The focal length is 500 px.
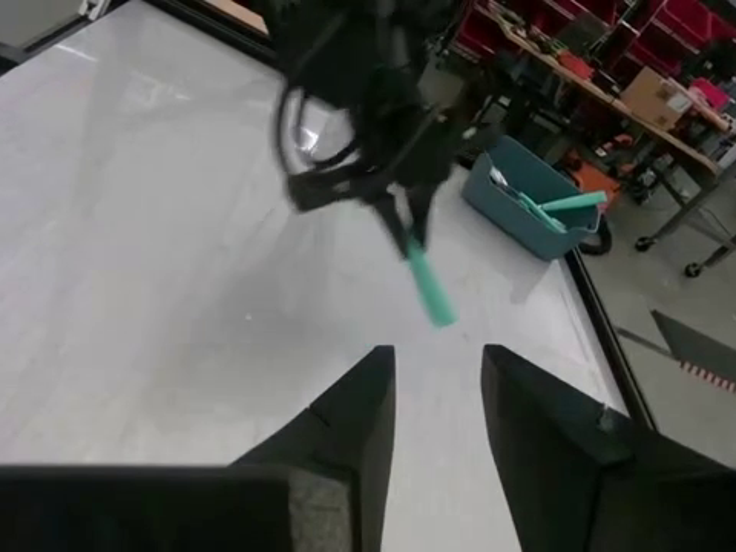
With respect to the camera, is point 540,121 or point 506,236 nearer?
point 506,236

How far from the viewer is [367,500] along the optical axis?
0.066 m

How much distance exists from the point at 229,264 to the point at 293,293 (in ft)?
0.191

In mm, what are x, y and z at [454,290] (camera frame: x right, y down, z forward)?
(97, 16, 548)

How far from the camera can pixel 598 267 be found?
9.584 ft

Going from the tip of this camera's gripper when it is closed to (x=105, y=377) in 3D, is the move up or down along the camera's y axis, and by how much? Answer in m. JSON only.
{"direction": "down", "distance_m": 0.043}

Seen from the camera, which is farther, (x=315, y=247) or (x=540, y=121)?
(x=540, y=121)

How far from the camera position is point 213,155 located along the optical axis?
1.674 feet

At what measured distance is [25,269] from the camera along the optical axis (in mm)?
329

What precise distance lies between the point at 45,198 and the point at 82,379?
0.516ft

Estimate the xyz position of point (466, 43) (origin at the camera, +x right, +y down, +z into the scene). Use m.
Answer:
(0.694, -1.626, 3.433)

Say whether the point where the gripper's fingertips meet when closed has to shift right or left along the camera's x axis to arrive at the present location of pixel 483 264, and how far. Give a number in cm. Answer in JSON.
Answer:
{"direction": "right", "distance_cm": 13.1}

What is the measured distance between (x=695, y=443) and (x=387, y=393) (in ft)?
8.531

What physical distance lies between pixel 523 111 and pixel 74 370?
302.8 centimetres

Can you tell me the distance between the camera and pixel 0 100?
0.422 metres

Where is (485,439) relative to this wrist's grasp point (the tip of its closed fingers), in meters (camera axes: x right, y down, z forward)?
(0.087, 0.122, 0.316)

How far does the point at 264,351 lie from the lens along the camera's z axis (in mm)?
375

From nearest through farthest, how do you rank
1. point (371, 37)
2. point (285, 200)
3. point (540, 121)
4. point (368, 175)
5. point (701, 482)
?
point (701, 482) < point (371, 37) < point (368, 175) < point (285, 200) < point (540, 121)

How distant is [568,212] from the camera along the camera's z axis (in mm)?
734

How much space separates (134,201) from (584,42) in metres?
3.692

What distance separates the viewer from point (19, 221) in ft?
1.152

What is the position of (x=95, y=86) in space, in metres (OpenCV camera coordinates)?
(-0.268, -0.187, 0.497)

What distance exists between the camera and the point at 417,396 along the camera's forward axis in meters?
0.419

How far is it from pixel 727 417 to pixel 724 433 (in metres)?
0.164

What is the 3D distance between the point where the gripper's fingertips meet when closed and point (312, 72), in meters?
0.229

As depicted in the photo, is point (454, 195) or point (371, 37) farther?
point (454, 195)

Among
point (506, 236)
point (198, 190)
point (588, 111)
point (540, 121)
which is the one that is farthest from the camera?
point (588, 111)
